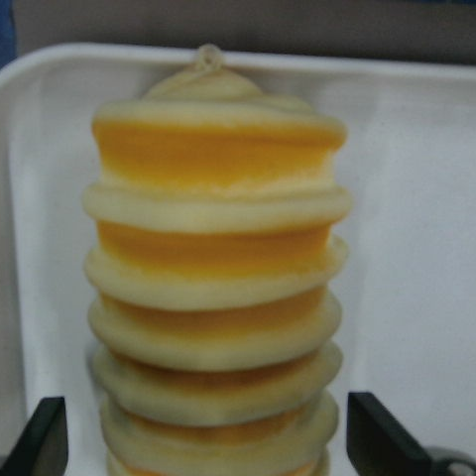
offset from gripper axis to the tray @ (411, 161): 0.057 m to the right, then 0.082 m up
